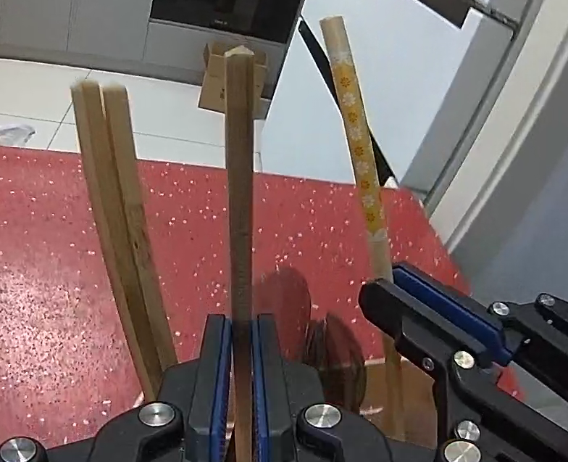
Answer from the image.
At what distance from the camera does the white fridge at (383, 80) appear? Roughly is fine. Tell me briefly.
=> Roughly 0.70 m.
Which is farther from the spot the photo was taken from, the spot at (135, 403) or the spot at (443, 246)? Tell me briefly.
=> The more distant is the spot at (443, 246).
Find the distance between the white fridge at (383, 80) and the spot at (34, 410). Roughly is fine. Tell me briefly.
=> Somewhere around 0.68 m.
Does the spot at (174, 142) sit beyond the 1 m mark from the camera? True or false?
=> true
